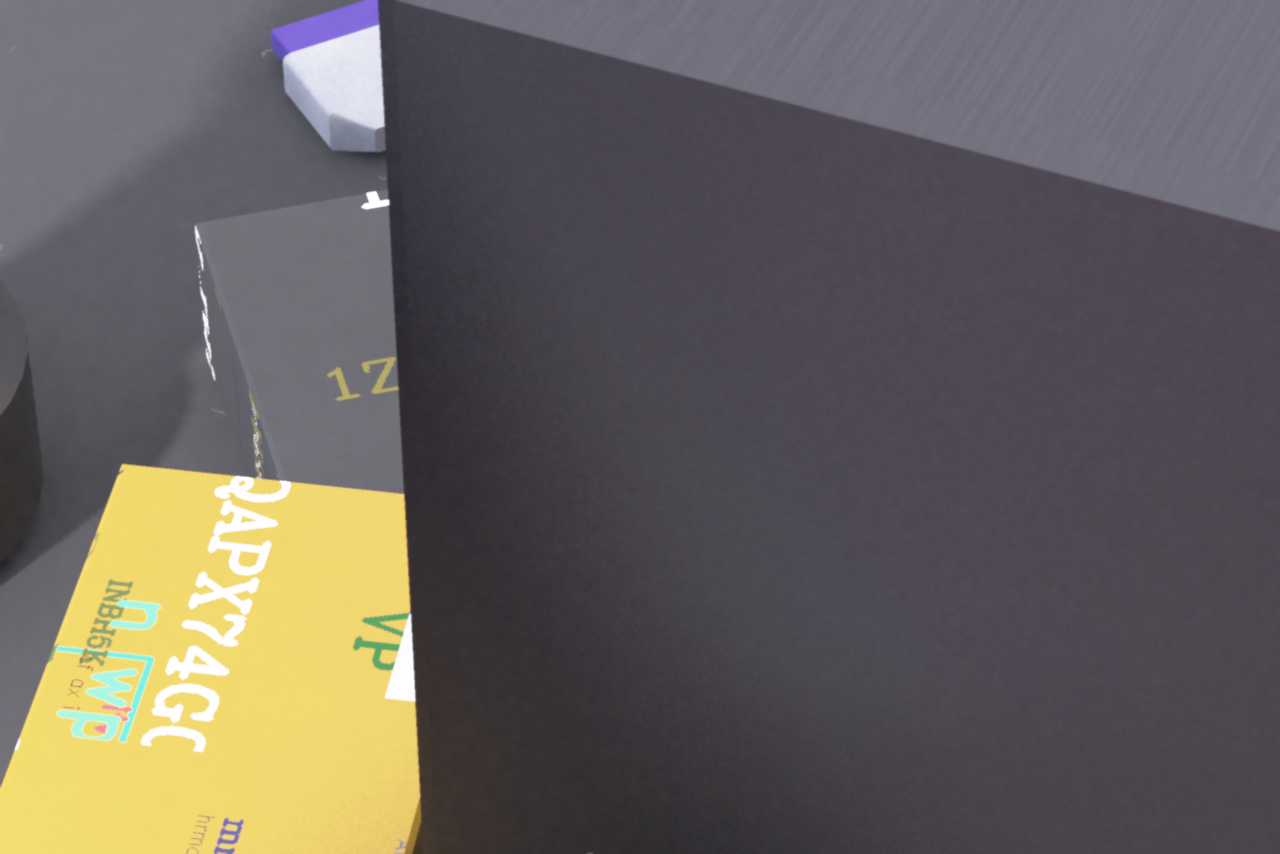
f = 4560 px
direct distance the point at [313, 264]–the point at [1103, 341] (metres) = 0.301
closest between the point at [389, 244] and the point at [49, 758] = point at [49, 758]
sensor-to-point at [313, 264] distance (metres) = 0.732
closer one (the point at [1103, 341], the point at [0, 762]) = point at [1103, 341]
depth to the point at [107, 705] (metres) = 0.591
